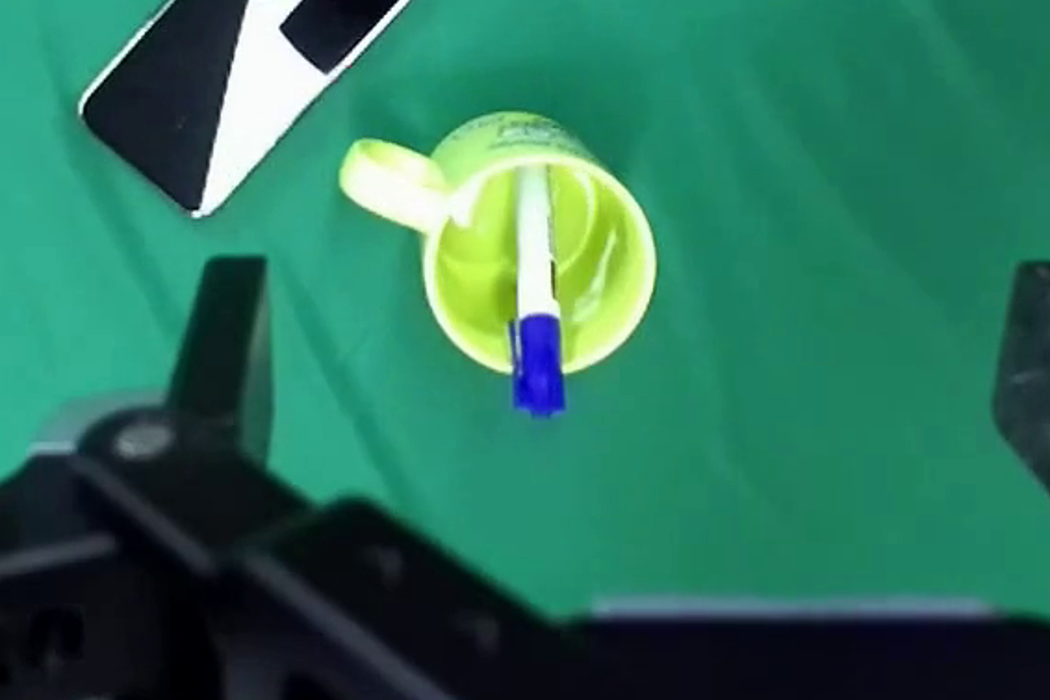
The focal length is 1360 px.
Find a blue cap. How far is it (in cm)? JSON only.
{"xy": [535, 335], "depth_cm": 50.4}
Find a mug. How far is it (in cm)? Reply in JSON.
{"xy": [444, 192], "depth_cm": 51.4}
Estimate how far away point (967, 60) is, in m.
0.590
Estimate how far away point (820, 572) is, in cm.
63.9
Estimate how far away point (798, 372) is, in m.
0.618
